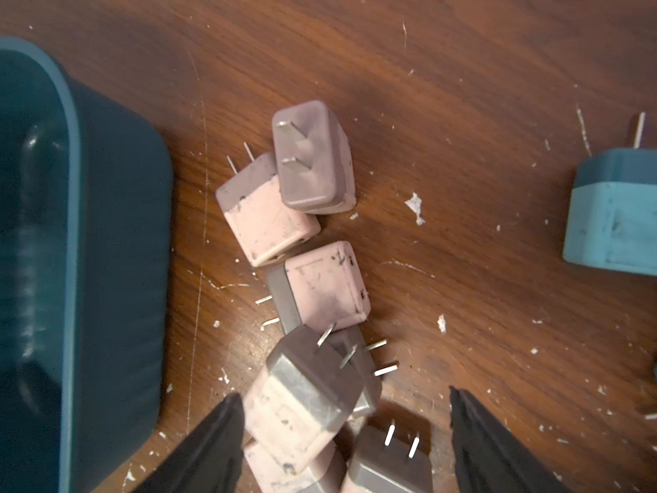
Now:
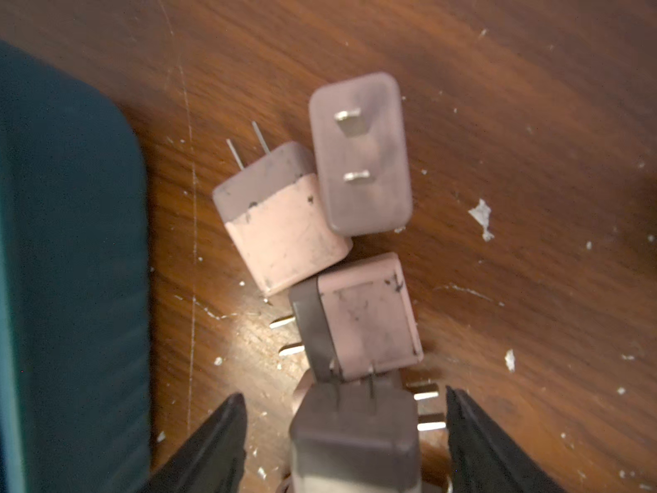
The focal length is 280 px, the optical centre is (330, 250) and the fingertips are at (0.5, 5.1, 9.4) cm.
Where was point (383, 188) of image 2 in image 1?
[317, 174]
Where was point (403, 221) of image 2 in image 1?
[336, 200]
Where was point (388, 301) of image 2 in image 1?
[334, 272]
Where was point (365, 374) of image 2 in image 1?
[323, 331]
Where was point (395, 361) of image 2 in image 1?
[343, 319]
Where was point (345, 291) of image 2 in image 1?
[304, 267]
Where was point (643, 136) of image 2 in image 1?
[533, 142]
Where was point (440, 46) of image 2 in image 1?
[381, 82]
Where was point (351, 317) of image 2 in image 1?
[308, 286]
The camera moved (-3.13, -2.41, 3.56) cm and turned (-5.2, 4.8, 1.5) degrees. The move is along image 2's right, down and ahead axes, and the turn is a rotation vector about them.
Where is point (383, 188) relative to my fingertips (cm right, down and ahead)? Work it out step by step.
In image 1: (317, 174)
Lens distortion: small
With the camera's turn undone = (317, 174) rotated by (5.2, -4.8, -1.5) degrees = (290, 146)
Disparity in x = 290 - 383 = -93 px
Pixels from centre = 290 - 330 = -40 px
Depth = (focal length * move right - pixels from centre * move ahead) / disparity = (280 * (-3.13) - (-40) * 3.56) / (-93) = (-876.4 - (-142.4)) / (-93) = -734 / (-93) = 7.9 cm
Right of the camera = (x - centre x) * depth / focal length = (383 - 330) * 7.9 / 280 = 1.5 cm
Down from the camera = (y - centre y) * depth / focal length = (188 - 250) * 7.9 / 280 = -1.7 cm
From the fingertips = (right, down, depth) - fingertips = (1.5, -1.7, 7.9) - (0.5, 5.1, 9.4) = (1.0, -6.8, -1.5) cm
Between the fingers? no
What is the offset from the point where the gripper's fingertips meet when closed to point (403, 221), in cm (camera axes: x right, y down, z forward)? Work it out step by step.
In image 1: (336, 200)
Lens distortion: small
With the camera's turn undone = (336, 200) rotated by (5.2, -4.8, -1.5) degrees = (311, 173)
Disparity in x = 311 - 403 = -92 px
Pixels from centre = 311 - 330 = -19 px
Depth = (focal length * move right - pixels from centre * move ahead) / disparity = (280 * (-3.13) - (-19) * 3.56) / (-92) = (-876.4 - (-67.64)) / (-92) = -808.76 / (-92) = 8.8 cm
Right of the camera = (x - centre x) * depth / focal length = (403 - 330) * 8.8 / 280 = 2.3 cm
Down from the camera = (y - centre y) * depth / focal length = (221 - 250) * 8.8 / 280 = -0.9 cm
From the fingertips = (right, down, depth) - fingertips = (2.3, -0.9, 8.8) - (0.5, 5.1, 9.4) = (1.8, -6.0, -0.6) cm
Between the fingers? no
